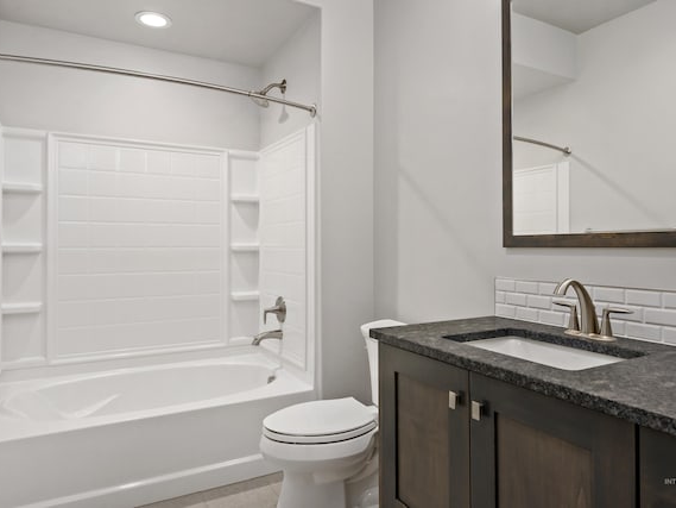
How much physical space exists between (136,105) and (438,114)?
1.98 meters

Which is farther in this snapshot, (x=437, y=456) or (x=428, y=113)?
(x=428, y=113)

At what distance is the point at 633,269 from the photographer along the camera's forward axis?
1361 millimetres

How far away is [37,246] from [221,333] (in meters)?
1.23

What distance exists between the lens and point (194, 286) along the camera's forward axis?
123 inches

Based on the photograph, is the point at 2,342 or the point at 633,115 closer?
the point at 633,115

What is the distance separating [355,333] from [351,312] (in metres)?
0.13

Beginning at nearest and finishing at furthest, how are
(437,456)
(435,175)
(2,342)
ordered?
(437,456) → (435,175) → (2,342)

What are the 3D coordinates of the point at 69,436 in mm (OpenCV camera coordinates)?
(-1147, 776, 1968)

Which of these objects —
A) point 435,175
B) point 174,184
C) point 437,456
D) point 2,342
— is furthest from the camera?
point 174,184

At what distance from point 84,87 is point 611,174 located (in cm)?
289

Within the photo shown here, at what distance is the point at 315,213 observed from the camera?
98.6 inches

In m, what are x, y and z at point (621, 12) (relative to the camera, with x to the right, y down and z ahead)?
(0.87, -0.74, 1.39)

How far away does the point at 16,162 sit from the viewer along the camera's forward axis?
2631 millimetres

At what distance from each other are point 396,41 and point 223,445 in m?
2.27

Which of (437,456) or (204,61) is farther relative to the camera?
(204,61)

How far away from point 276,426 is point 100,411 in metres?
1.41

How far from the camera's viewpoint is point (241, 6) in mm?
2506

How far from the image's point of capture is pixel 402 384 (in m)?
1.39

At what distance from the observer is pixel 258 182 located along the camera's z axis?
331cm

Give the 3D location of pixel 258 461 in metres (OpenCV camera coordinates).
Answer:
(-0.41, 1.05, 2.34)

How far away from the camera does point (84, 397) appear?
268 cm

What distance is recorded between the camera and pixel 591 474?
2.81 feet
